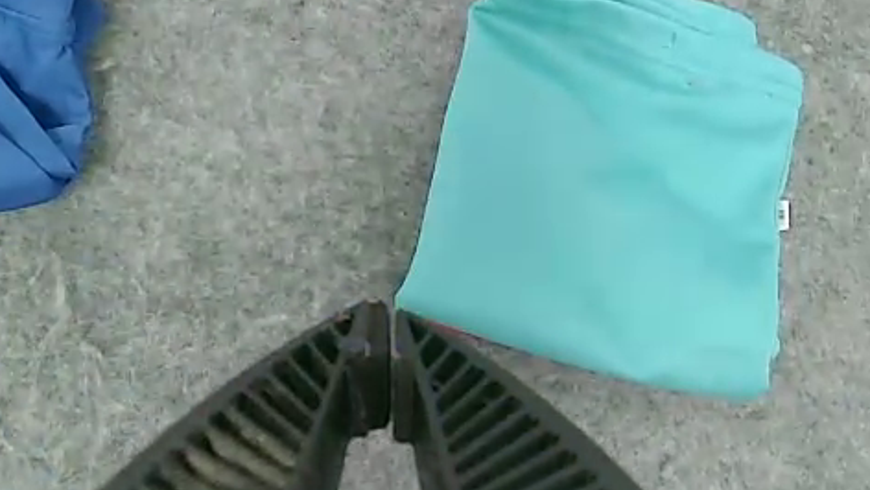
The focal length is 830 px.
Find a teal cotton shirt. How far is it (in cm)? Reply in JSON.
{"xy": [599, 229], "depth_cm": 31.7}
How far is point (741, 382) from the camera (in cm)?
31.1
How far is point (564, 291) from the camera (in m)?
0.308
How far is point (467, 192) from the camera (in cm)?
31.1
